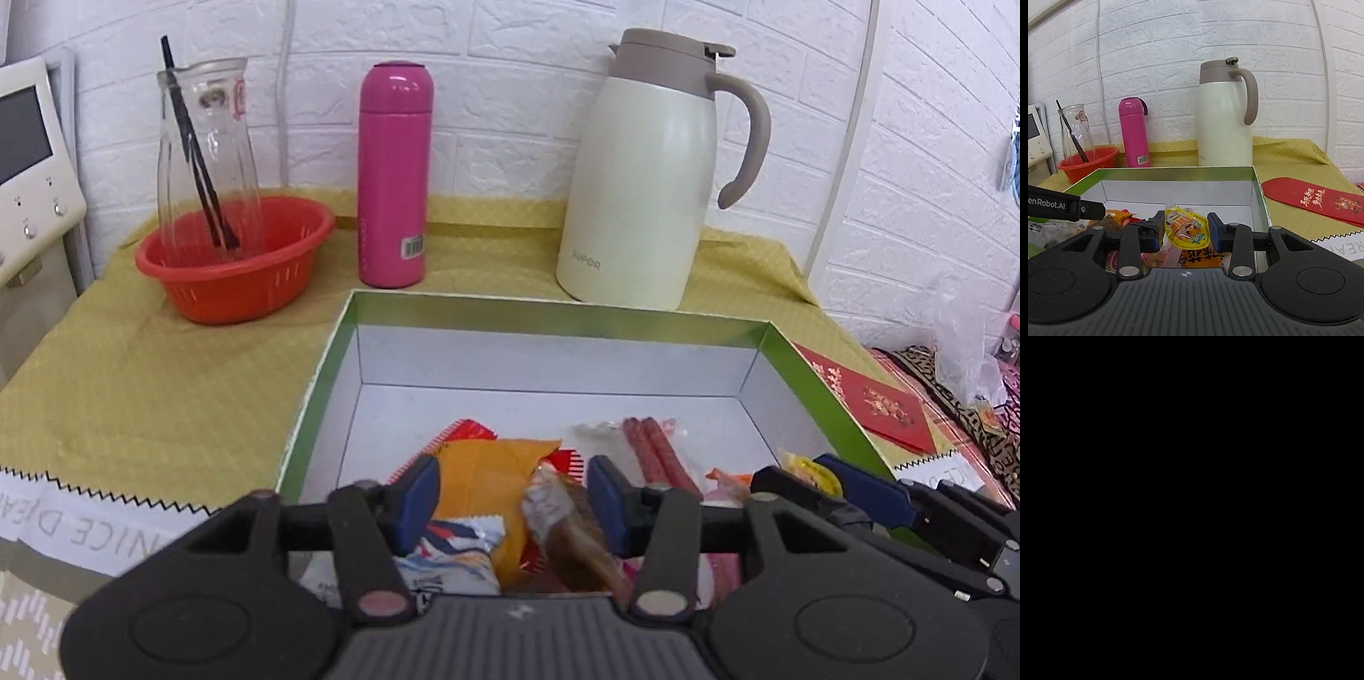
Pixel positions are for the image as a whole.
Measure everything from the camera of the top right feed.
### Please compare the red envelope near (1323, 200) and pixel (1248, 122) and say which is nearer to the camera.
the red envelope near (1323, 200)

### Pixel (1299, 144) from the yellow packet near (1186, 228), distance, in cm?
46.1 centimetres

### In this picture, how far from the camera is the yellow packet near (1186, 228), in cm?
13.1 centimetres

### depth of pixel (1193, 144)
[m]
0.533 metres

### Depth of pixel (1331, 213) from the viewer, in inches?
9.7 inches

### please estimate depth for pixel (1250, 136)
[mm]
416 millimetres

